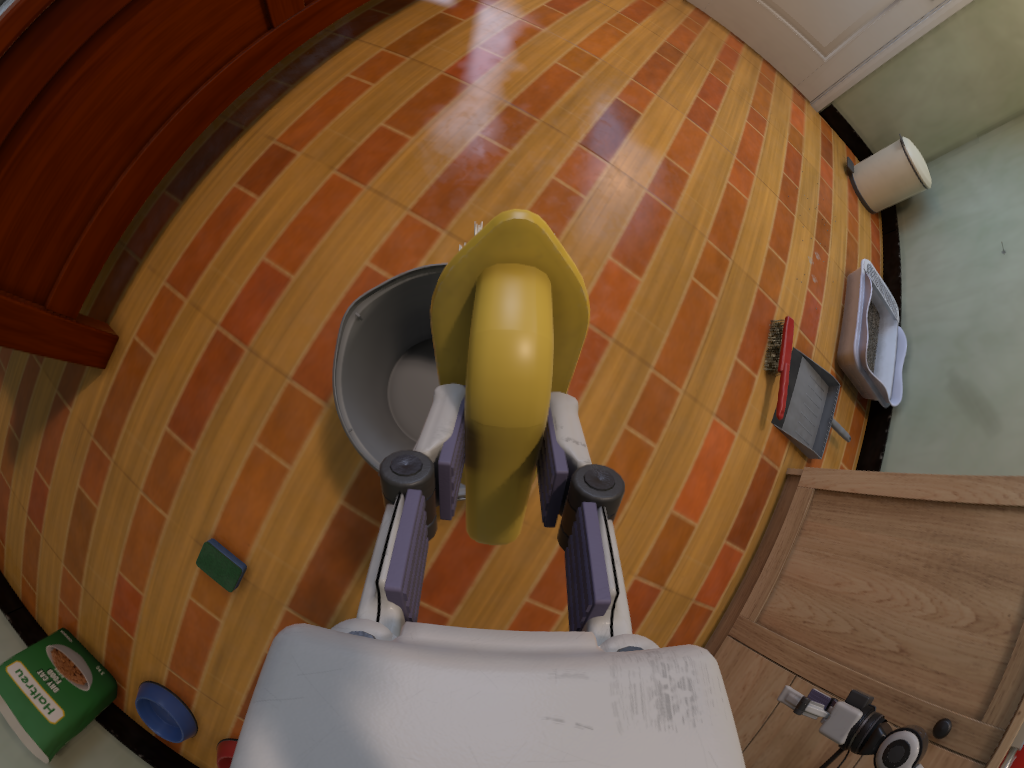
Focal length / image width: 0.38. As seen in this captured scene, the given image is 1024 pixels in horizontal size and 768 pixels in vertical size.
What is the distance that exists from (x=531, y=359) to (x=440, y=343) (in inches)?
2.16

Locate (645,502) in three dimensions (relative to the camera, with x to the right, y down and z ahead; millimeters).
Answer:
(279, 247, 765)

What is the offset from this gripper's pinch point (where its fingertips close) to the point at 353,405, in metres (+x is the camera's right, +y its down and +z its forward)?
(-0.194, 0.008, 0.328)

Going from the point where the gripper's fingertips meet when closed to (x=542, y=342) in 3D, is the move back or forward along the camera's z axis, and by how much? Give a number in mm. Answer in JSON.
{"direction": "back", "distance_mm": 19}

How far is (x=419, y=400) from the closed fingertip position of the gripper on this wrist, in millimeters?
576

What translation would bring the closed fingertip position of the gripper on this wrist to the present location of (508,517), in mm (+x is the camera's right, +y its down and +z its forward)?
(2, 36, 22)

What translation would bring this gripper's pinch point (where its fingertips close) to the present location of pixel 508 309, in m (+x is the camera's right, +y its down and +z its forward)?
(0.002, -0.042, -0.016)

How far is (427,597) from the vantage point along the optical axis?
2.153 feet

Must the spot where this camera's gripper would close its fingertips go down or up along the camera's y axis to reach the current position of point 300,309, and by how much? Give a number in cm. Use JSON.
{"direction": "up", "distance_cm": 15.9}

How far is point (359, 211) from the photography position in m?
0.698

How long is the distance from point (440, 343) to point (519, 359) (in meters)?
0.053

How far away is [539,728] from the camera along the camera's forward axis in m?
0.037

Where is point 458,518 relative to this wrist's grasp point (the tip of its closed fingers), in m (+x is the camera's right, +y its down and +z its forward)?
(-0.094, 0.226, 0.550)

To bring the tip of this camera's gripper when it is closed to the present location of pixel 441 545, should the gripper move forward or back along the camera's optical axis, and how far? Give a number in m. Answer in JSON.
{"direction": "forward", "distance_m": 0.538}

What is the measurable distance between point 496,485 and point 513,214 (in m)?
0.094

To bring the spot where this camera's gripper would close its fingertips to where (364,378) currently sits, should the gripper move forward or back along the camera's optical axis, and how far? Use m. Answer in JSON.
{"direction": "forward", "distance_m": 0.392}

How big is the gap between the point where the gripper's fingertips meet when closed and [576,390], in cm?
63.3

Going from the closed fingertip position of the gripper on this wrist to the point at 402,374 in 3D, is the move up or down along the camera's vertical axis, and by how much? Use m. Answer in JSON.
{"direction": "up", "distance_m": 0.036}

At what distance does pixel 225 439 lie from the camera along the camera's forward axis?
603 mm

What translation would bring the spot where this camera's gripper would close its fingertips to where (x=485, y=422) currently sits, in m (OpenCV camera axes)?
(-0.005, -0.008, -0.018)
